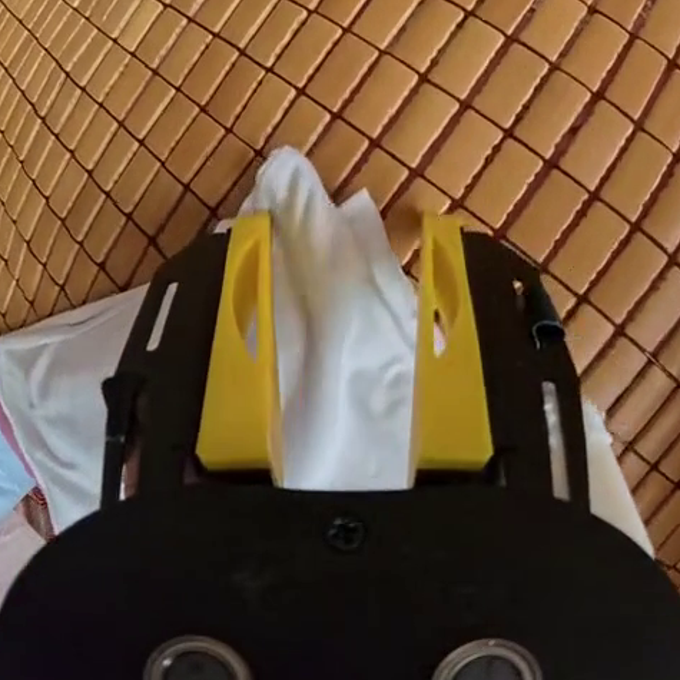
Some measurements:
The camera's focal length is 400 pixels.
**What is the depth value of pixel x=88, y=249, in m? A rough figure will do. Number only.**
0.22

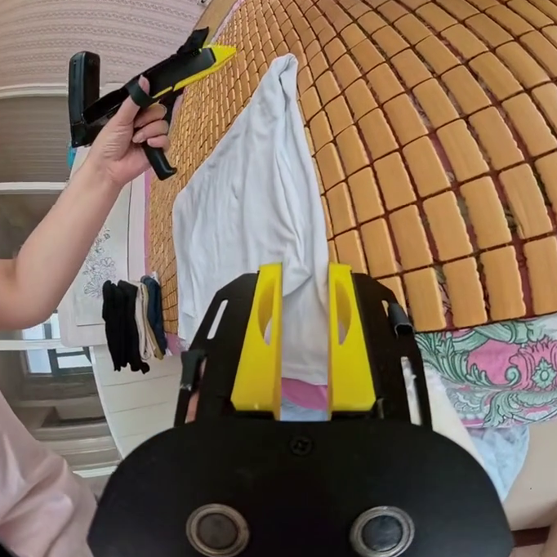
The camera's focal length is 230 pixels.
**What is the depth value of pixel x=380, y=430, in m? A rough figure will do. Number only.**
0.05

